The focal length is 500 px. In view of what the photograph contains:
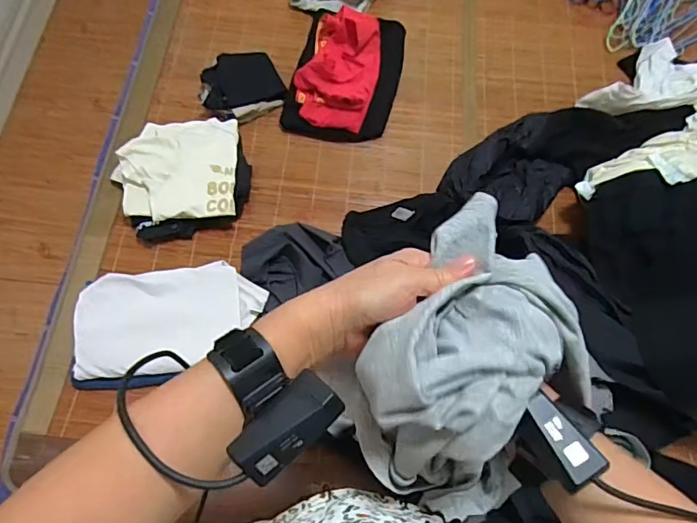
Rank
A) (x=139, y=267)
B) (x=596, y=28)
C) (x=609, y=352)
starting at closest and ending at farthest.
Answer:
(x=609, y=352) → (x=139, y=267) → (x=596, y=28)

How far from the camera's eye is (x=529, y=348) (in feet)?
1.051

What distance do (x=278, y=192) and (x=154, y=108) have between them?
34.3cm

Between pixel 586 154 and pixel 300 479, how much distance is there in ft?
2.738

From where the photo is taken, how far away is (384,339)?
33.6 cm

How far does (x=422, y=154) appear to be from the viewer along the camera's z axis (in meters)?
1.050

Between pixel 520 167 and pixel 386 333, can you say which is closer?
pixel 386 333

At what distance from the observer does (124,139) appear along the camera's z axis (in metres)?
1.025

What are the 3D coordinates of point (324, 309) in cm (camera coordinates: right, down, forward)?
(-1.6, 3.3, 34.2)

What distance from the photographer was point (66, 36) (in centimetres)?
177.6

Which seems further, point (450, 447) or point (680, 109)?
point (680, 109)

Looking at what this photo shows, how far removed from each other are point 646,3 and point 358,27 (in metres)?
0.706

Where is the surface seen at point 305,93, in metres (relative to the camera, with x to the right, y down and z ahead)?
(-0.088, -0.341, 1.018)

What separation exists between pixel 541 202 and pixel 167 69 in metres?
0.849

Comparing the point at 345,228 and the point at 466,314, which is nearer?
the point at 466,314

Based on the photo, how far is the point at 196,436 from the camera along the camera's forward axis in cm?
30.5

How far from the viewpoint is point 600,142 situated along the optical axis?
1.036 metres

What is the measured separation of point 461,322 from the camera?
0.342 metres

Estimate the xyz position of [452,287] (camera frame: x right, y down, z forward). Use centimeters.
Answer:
(6.8, 1.7, 33.0)

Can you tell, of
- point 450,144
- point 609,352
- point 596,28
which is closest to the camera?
point 609,352

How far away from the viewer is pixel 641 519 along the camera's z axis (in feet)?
1.047

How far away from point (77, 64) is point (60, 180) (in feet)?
1.609

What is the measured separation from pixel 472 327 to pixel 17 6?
1891 millimetres
